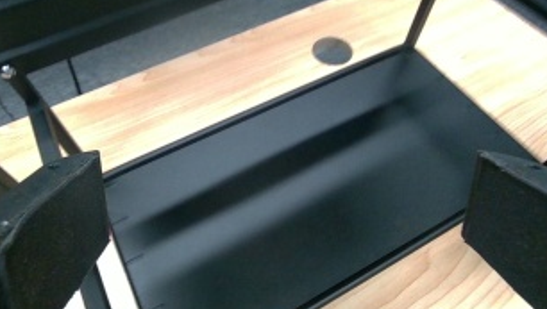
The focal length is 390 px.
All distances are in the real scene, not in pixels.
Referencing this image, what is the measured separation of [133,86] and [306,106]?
194 millimetres

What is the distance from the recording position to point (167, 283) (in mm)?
306

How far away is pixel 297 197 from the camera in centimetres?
35.2

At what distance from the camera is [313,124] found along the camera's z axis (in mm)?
396

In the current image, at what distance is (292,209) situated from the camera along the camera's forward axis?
1.133 feet

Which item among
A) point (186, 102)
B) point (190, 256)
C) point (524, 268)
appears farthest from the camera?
point (186, 102)

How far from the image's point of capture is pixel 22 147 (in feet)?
1.24

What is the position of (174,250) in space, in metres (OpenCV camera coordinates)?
(-0.083, 0.080, 0.320)

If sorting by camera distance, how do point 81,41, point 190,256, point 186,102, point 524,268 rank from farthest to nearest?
point 186,102 → point 190,256 → point 81,41 → point 524,268

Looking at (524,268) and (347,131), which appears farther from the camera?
(347,131)

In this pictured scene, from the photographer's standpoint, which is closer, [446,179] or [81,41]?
[81,41]

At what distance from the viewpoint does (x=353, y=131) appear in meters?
0.39

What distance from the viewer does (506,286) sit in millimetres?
325

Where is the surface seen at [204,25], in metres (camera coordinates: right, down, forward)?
(-0.286, -0.532, 1.575)

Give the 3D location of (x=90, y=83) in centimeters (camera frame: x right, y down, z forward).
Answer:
(-68.5, -26.7, 139.4)

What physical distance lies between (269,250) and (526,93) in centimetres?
32.8

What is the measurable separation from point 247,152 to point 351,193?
0.339 feet

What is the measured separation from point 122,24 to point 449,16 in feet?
1.39

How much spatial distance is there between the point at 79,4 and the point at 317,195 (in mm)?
240

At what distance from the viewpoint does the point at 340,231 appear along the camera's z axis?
337 millimetres

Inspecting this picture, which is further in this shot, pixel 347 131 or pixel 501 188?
pixel 347 131

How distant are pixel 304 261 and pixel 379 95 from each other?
199mm

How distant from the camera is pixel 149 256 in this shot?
0.32m
